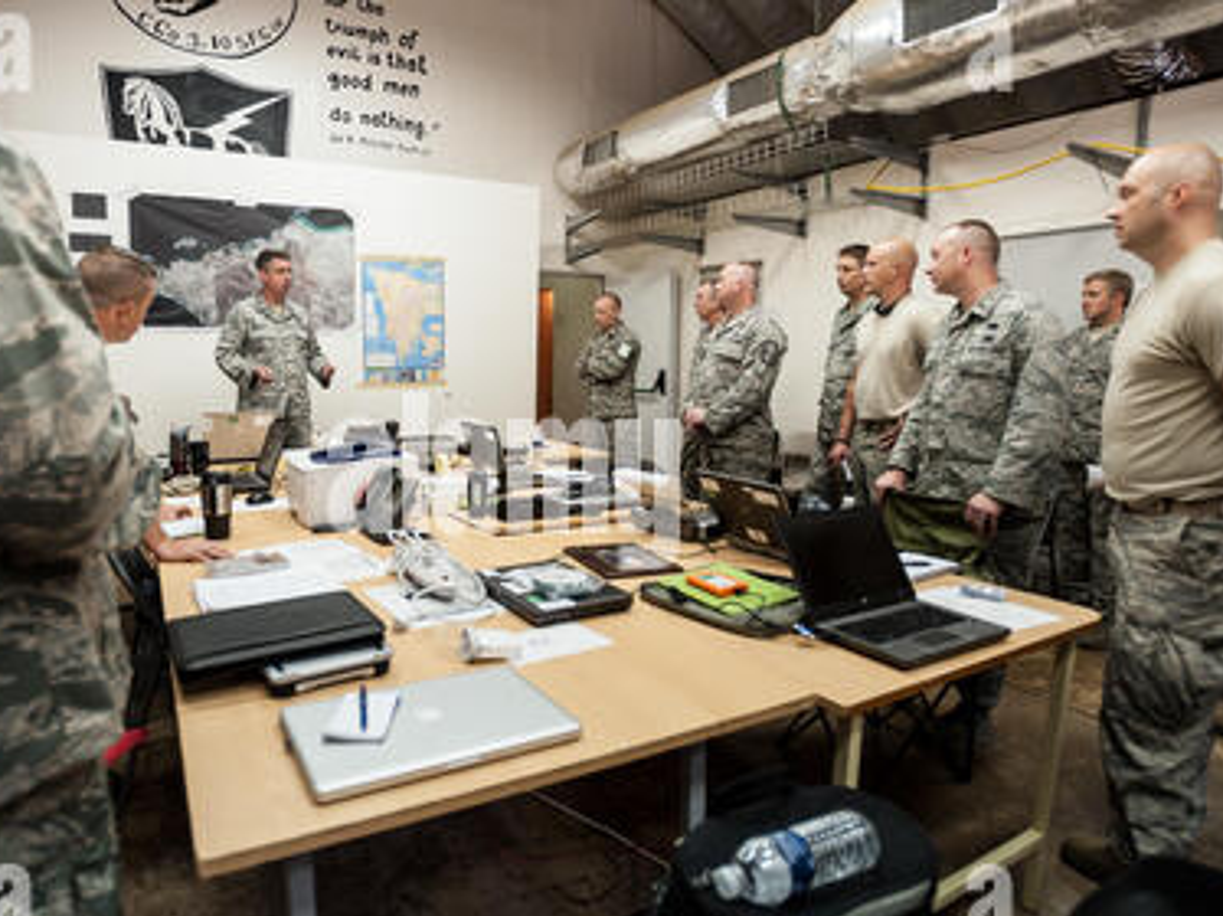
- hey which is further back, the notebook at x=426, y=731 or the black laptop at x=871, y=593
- The black laptop is deeper.
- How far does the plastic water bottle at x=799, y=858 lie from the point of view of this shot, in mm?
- Depth: 965mm.
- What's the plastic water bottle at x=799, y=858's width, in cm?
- Probably around 6.7cm.
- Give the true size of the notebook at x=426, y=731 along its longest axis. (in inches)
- close to 13.2in
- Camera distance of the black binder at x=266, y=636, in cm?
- Maybe 125.4cm.
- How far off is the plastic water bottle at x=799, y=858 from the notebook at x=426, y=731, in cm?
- Approximately 43.6cm.
